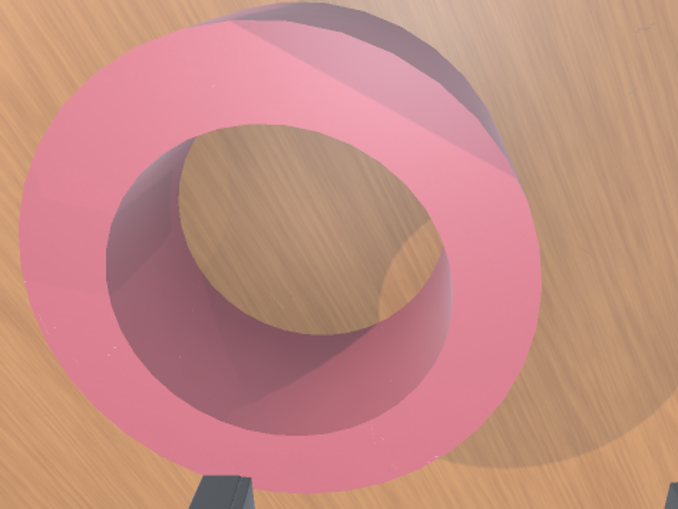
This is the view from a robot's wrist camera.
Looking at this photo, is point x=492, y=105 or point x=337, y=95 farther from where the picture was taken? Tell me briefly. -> Point x=492, y=105, by depth.
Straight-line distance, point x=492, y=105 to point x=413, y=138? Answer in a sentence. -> That's roughly 52 millimeters.
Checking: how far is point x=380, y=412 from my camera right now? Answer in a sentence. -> The depth is 157 millimeters.
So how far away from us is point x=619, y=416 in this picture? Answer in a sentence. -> The camera is 205 millimeters from point x=619, y=416.
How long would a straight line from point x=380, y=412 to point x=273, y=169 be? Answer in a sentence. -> That's roughly 72 millimeters.
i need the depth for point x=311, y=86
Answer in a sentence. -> It's about 127 millimeters away.
